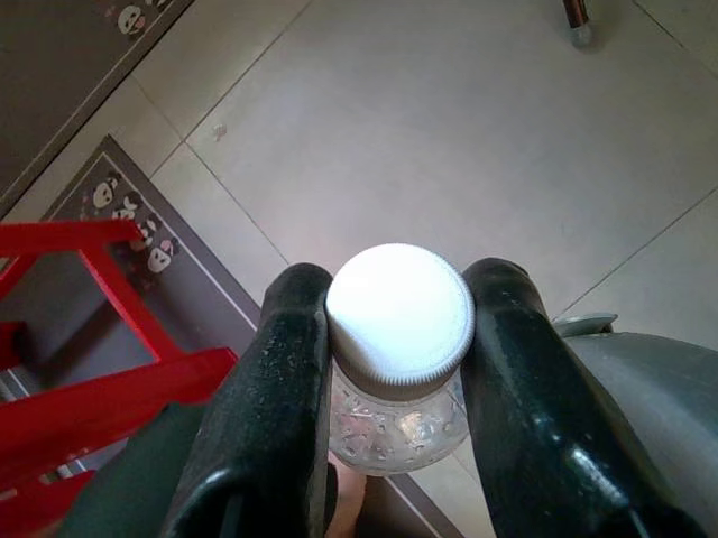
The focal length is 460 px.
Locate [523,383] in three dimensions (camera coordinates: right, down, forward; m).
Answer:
(0.022, 0.016, 0.062)

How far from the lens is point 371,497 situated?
747 mm

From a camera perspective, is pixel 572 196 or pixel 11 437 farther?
pixel 572 196

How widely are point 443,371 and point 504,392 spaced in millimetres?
13

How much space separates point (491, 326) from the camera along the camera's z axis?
0.246 ft

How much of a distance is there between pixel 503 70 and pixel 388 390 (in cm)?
67.3

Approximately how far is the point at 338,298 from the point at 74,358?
92.7 cm

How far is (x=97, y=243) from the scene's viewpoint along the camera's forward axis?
0.701 meters

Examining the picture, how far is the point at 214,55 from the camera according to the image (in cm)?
75.5

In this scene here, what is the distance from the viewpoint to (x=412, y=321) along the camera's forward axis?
3.13 inches

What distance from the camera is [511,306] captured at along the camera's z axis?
78 millimetres

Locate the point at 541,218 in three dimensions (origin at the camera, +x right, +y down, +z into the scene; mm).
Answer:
(250, -68, 646)

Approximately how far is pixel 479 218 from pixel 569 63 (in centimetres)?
24.5

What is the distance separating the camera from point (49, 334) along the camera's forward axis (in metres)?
0.834

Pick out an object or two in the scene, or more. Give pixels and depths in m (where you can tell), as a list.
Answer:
- white screw cap (398, 321): 0.080 m
- clear plastic bottle (394, 430)

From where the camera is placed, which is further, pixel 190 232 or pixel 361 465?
pixel 190 232

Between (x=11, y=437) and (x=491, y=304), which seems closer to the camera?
(x=491, y=304)

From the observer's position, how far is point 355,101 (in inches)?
27.42
